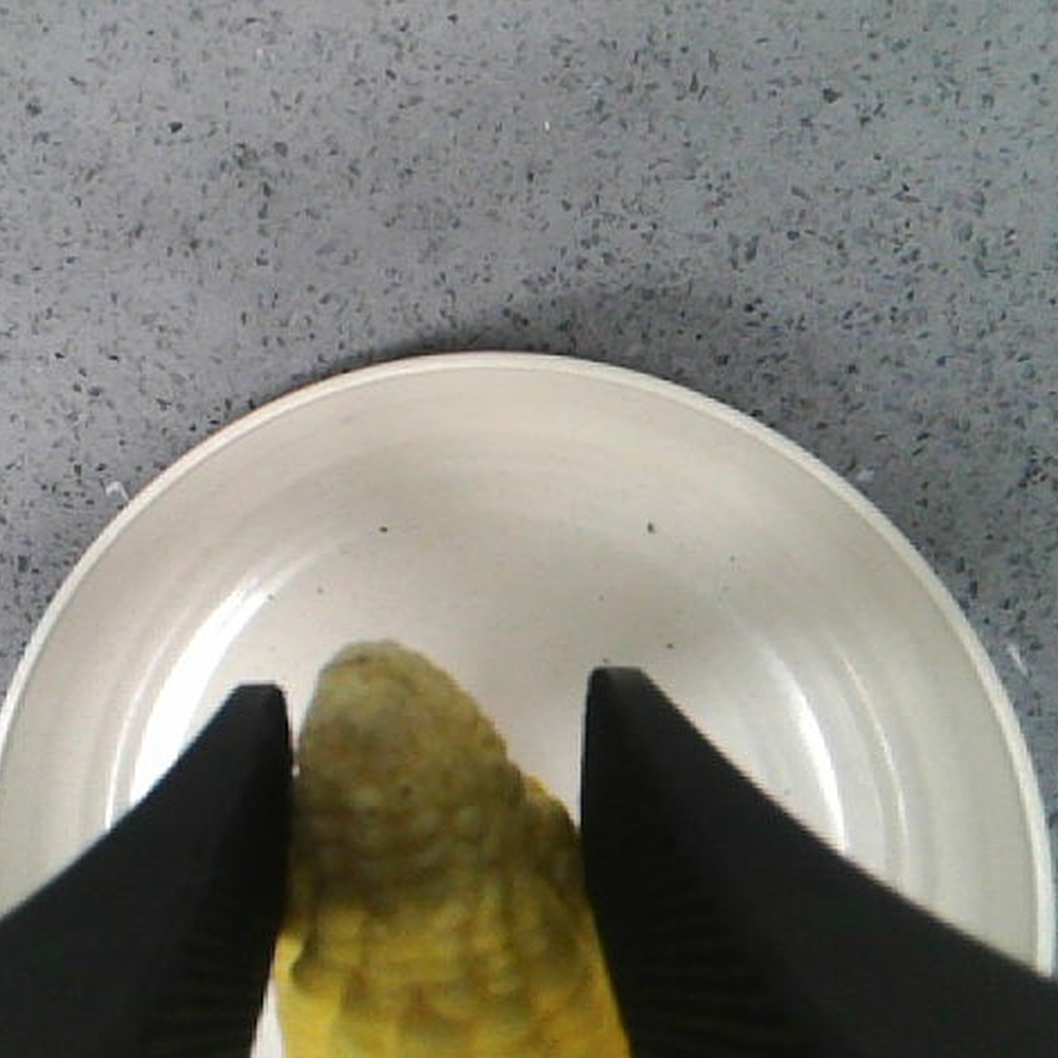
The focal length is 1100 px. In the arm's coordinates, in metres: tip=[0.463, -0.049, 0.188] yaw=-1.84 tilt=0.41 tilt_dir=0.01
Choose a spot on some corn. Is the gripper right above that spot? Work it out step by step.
Corn: at (437, 939)
Going straight down, the gripper lands at: (439, 759)
Gap right in the picture ≈ 0.001 m
Gap up in the picture ≈ -0.015 m
Picture right, in the arm's axes = (cos(yaw), sin(yaw)) = (cos(-1.84), sin(-1.84)) = (-0.266, -0.964)
Picture up, in the arm's axes = (-sin(yaw), cos(yaw)) = (0.964, -0.266)
Move = gap right × picture right + gap up × picture up = 0.001 × (-0.266, -0.964) + (-0.015) × (0.964, -0.266) = (-0.015, 0.003) m
New position = tip + move = (0.463, -0.049) + (-0.015, 0.003) = (0.448, -0.046) m
Distance to move = √((-0.015)² + 0.003²) = 0.015 m
Lined up (within 0.02 m)? 0.015 < 0.02, so yes
